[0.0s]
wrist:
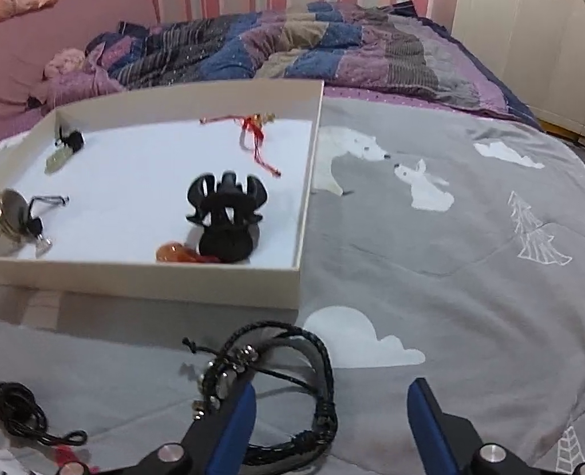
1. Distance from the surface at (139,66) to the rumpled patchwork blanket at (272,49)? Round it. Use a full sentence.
The distance separating the rumpled patchwork blanket at (272,49) and the surface at (139,66) is roughly 49 centimetres.
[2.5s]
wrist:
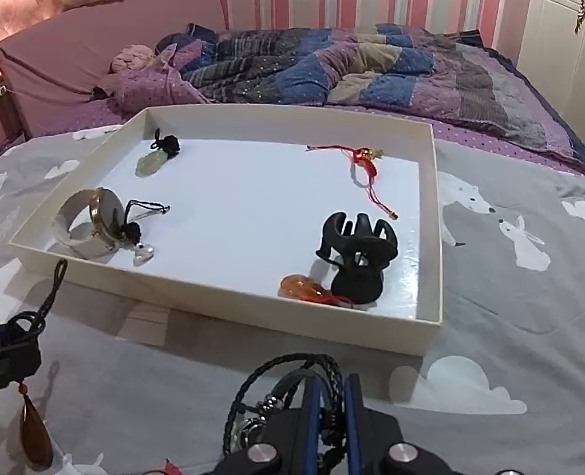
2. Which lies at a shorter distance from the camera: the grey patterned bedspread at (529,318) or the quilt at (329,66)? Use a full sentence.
The nearer to the camera, of the grey patterned bedspread at (529,318) and the quilt at (329,66), is the grey patterned bedspread.
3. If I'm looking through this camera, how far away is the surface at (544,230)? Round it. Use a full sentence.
Measured from the camera, the surface at (544,230) is 25 centimetres away.
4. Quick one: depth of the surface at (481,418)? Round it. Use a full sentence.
Relative to the camera, the surface at (481,418) sits at a depth of 15 centimetres.
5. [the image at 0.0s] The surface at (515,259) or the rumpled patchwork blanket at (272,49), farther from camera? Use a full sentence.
When the surface at (515,259) and the rumpled patchwork blanket at (272,49) are compared by camera distance, the farther is the rumpled patchwork blanket at (272,49).
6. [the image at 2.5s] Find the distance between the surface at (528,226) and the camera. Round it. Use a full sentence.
The estimated depth of the surface at (528,226) from the camera is 25 centimetres.
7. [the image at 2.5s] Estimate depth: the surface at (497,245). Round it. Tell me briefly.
The surface at (497,245) sits 24 centimetres from the camera.
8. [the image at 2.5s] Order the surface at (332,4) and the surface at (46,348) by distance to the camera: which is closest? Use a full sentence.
When the surface at (332,4) and the surface at (46,348) are compared by distance to the camera, the closer is the surface at (46,348).
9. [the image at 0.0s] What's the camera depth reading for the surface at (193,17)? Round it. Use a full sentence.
The surface at (193,17) has a depth from the camera of 242 centimetres.
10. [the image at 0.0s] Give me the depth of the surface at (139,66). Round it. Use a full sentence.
The surface at (139,66) appears at a camera distance of 112 centimetres.
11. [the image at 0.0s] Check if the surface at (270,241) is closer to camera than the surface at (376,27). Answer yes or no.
yes
